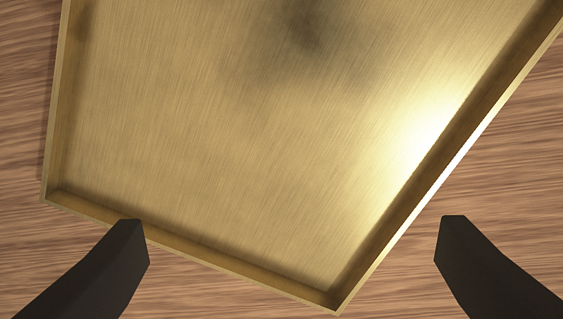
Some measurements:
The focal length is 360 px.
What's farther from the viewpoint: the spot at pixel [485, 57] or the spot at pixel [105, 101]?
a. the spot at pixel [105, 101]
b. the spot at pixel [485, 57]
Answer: a.
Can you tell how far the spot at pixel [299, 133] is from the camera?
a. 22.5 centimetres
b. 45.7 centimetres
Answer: a.
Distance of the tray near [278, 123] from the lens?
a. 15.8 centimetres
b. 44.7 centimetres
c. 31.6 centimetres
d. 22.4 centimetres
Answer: d.
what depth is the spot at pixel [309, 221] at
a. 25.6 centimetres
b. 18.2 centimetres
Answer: a.
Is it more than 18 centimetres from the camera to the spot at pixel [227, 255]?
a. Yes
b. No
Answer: a.
